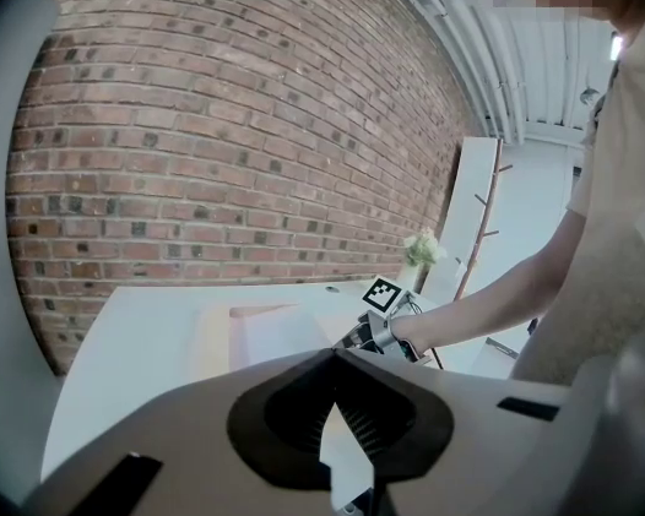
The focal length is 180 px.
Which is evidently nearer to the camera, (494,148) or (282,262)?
(282,262)

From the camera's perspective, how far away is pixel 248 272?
1.994ft

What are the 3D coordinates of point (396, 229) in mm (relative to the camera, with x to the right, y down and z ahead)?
(424, -163, 1007)

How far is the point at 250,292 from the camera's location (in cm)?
57.4

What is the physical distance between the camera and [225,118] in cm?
41.0

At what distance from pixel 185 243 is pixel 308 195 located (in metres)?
0.42

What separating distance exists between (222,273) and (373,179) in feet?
2.35

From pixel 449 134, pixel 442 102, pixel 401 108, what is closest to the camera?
pixel 401 108

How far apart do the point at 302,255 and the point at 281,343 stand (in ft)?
1.25

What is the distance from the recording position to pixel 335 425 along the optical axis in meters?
0.21

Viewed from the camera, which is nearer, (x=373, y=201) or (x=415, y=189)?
(x=373, y=201)

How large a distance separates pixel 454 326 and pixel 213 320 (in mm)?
414

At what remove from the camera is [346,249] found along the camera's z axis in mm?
828

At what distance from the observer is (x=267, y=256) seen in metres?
0.63

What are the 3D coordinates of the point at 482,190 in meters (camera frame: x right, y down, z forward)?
(1.119, -0.483, 1.001)

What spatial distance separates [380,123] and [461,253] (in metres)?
1.04

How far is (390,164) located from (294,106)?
0.53m

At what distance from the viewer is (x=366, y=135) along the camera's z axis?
2.221 ft

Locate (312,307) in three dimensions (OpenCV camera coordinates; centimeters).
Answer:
(-3.4, 15.4, 57.1)

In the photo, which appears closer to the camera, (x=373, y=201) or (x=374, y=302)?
(x=374, y=302)

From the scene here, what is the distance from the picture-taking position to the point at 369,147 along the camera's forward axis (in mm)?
707

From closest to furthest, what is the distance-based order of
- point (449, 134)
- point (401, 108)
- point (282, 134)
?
point (282, 134) < point (401, 108) < point (449, 134)

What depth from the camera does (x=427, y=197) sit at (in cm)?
110.0
